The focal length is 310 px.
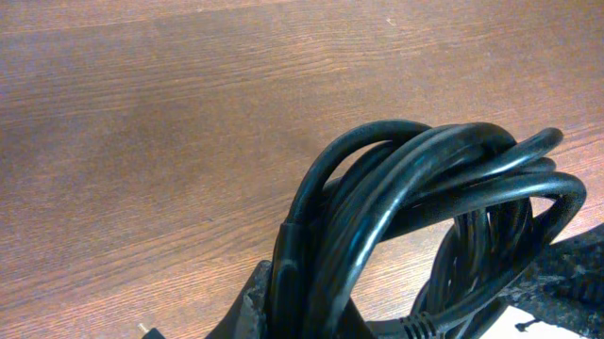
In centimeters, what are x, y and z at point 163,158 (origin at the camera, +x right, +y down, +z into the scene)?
(-13.9, -1.1, 30.4)

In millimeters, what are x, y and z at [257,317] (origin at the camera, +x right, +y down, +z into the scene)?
(-9, 30, 62)

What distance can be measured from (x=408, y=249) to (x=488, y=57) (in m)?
0.285

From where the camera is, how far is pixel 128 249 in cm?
27.7

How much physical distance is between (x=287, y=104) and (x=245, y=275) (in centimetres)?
18.3

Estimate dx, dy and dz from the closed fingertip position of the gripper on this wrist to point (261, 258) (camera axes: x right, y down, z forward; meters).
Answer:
(-0.038, 0.051, 0.198)

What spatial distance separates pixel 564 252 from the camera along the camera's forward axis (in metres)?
0.104

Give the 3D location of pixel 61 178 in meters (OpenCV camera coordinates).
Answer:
(-0.226, 0.008, 0.285)

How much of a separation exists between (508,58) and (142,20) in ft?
1.525

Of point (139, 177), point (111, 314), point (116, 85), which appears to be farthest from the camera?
point (116, 85)

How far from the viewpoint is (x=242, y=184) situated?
310 millimetres

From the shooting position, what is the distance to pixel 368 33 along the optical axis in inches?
15.18

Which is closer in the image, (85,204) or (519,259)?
(519,259)

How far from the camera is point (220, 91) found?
1.092 ft

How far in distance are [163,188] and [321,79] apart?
208mm

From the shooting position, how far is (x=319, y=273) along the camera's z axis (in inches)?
2.53

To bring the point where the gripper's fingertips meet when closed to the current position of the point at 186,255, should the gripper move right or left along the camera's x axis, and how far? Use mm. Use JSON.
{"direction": "left", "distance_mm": 107}

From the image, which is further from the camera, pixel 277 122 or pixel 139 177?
pixel 277 122

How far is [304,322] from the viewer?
62 mm

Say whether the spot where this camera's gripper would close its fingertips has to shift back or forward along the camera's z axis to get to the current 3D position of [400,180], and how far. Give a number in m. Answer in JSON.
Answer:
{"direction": "back", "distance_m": 0.030}

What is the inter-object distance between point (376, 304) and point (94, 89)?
1.172 ft

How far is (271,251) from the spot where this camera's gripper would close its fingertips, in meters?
0.208

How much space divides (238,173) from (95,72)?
18.4 centimetres

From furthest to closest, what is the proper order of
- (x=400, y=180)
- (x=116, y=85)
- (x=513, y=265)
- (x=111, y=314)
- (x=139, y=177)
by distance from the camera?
(x=116, y=85) > (x=139, y=177) > (x=111, y=314) > (x=513, y=265) > (x=400, y=180)

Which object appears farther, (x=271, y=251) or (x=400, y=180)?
(x=271, y=251)

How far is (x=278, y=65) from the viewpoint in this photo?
35.3 centimetres

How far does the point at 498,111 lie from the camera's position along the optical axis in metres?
0.385
